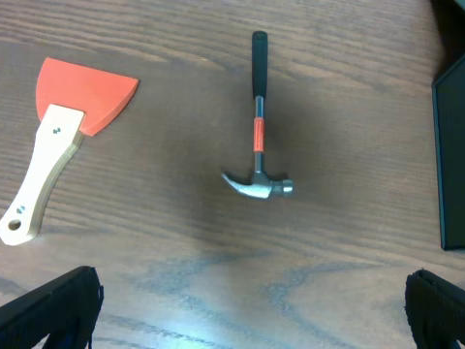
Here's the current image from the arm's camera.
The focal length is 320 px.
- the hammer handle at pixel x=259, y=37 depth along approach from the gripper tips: 30.0 centimeters
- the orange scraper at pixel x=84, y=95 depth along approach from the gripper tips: 23.7 centimeters
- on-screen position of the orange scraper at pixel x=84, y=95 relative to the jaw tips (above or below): Above
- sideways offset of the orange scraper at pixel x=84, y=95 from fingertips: Left: 16.6 centimeters
